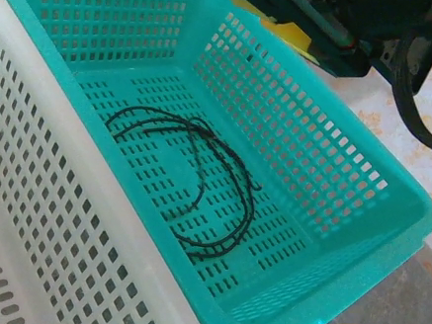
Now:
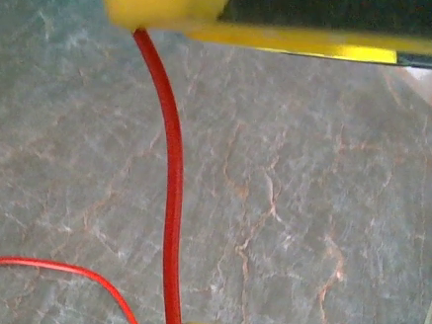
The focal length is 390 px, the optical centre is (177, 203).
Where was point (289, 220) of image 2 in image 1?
out of view
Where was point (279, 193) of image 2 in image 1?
out of view
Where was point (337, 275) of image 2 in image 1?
out of view
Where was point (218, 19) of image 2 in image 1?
moved
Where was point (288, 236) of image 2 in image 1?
out of view
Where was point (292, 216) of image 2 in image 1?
out of view
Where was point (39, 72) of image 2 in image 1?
out of view
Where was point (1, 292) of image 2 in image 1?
out of view
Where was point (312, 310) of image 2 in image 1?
out of view
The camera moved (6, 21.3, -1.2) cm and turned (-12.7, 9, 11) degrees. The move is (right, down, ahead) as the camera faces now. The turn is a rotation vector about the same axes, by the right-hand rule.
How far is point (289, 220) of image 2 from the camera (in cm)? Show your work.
Match in image 1: out of view, so can't triangulate
Estimated depth ≈ 28.2 cm
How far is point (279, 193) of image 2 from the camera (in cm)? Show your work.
Match in image 1: out of view, so can't triangulate
Estimated depth ≈ 29.3 cm
